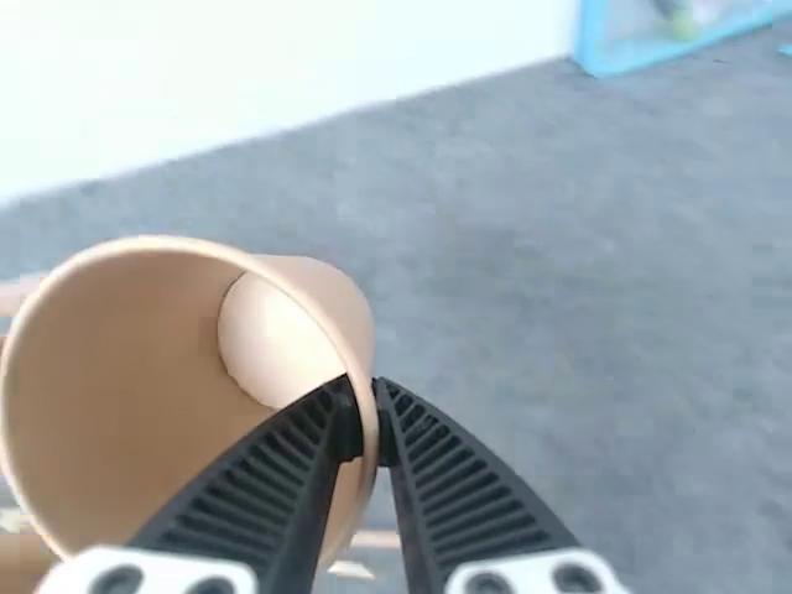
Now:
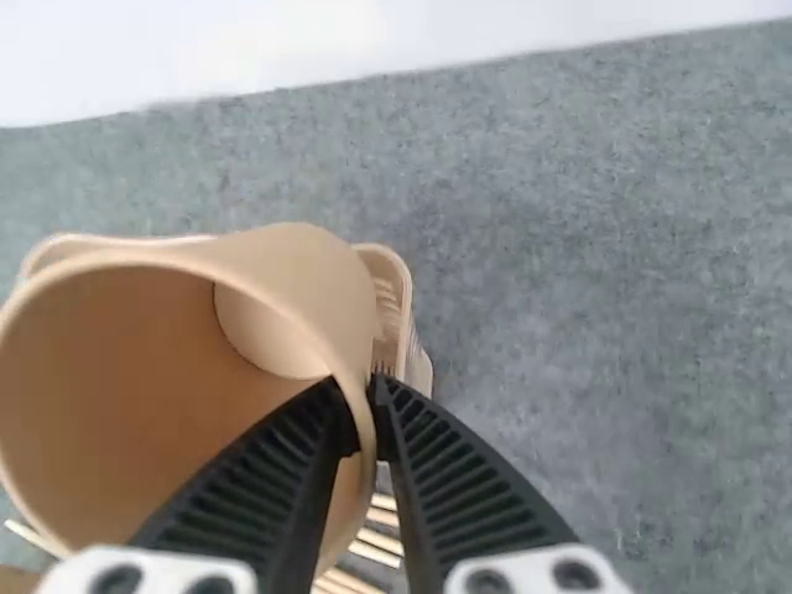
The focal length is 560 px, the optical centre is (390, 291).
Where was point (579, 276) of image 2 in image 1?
[416, 282]
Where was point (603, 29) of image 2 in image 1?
[404, 85]
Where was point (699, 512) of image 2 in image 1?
[540, 456]
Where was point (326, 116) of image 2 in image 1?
[184, 188]
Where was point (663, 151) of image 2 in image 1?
[468, 172]
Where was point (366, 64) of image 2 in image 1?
[214, 139]
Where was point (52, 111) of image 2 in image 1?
out of view
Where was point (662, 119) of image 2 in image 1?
[463, 148]
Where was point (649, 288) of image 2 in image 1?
[472, 282]
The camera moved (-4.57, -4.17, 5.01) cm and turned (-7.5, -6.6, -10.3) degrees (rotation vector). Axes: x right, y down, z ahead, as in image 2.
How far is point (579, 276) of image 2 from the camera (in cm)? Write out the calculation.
Same point in image 1: (416, 282)
Lens distortion: small
Without the rotation = (416, 282) rotated by (7.5, 6.6, 10.3) degrees = (490, 219)
Disparity in x = 490 − 579 = -89 px
Pixels from centre = 490 − 390 = 100 px
Depth = (focal length × move right − pixels from centre × move ahead) ÷ disparity = (560 × (-4.57) − 100 × 5.01) ÷ (-89) = (-2559.2 − 501) ÷ (-89) = -3060.2 ÷ (-89) = 34.4 cm
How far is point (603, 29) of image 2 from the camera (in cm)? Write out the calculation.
Same point in image 1: (404, 85)
Lens distortion: small
Without the rotation = (404, 85) rotated by (7.5, 6.6, 10.3) degrees = (518, 6)
Disparity in x = 518 − 603 = -85 px
Pixels from centre = 518 − 390 = 128 px
Depth = (focal length × move right − pixels from centre × move ahead) ÷ disparity = (560 × (-4.57) − 128 × 5.01) ÷ (-85) = (-2559.2 − 641.28) ÷ (-85) = -3200.48 ÷ (-85) = 37.7 cm
